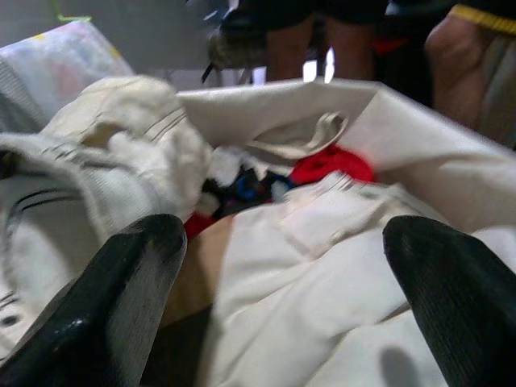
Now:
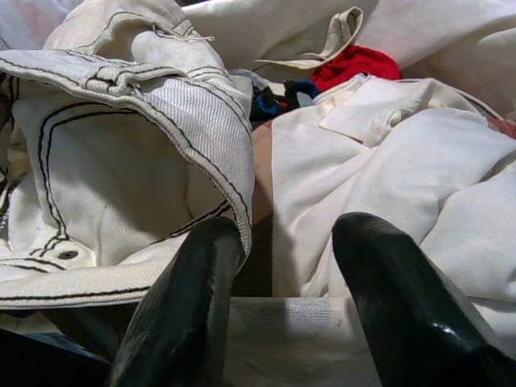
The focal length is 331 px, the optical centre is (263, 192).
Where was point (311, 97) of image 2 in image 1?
[287, 188]
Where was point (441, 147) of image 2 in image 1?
[363, 277]
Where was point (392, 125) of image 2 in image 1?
[333, 243]
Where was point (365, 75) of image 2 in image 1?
[341, 173]
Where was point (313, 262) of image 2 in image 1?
[231, 362]
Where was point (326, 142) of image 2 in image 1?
[276, 246]
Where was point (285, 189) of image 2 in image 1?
[231, 283]
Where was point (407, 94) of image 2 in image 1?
[359, 211]
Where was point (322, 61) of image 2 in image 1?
[305, 153]
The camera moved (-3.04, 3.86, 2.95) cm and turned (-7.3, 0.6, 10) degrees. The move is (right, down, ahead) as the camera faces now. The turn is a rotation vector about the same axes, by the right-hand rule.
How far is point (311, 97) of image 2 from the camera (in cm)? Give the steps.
Match in image 1: (287, 188)
Lens distortion: small
With the camera's turn undone = (287, 188) rotated by (7.3, -0.6, -10) degrees = (279, 142)
Parallax in y = 142 - 97 = 45 px
Pixels from centre = 142 - 192 = -50 px
Depth = (focal length * move down - pixels from centre * move ahead) / parallax = (331 * 3.86 - (-50) * 2.95) / 45 = (1277.66 - (-147.5)) / 45 = 1425.16 / 45 = 31.7 cm
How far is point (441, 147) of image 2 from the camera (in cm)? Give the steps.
Match in image 1: (363, 277)
Lens distortion: small
With the camera's turn undone = (363, 277) rotated by (7.3, -0.6, -10) degrees = (367, 216)
Parallax in x = 367 - 441 = -74 px
Pixels from centre = 367 - 263 = 104 px
Depth = (focal length * move right - pixels from centre * move ahead) / parallax = (331 * (-3.04) - 104 * 2.95) / (-74) = (-1006.24 - 306.8) / (-74) = -1313.04 / (-74) = 17.7 cm
